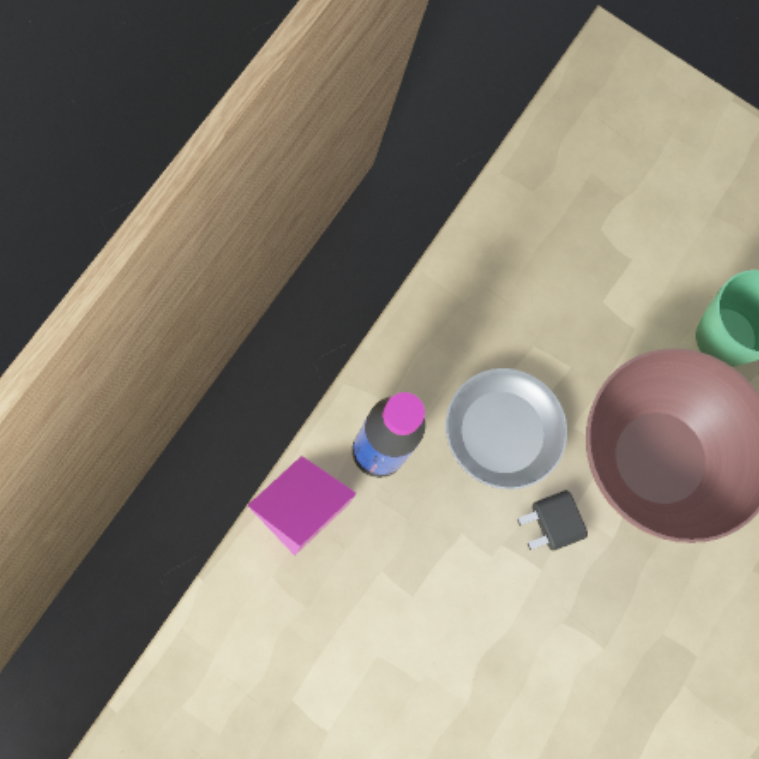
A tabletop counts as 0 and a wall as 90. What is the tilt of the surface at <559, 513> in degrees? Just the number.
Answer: 0
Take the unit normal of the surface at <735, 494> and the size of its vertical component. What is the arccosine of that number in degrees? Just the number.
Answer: 52
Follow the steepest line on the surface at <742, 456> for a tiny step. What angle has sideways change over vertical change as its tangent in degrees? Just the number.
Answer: 39
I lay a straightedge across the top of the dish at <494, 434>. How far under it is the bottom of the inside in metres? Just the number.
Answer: 0.014
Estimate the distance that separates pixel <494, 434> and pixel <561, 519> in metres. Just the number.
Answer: 0.093
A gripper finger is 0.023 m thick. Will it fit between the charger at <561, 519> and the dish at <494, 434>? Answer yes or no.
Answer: no
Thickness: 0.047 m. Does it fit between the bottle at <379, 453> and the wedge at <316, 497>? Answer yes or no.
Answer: no
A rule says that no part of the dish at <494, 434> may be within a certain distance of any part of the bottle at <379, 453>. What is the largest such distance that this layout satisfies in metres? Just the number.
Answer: 0.033
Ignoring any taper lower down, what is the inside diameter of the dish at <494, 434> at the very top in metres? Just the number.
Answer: 0.102
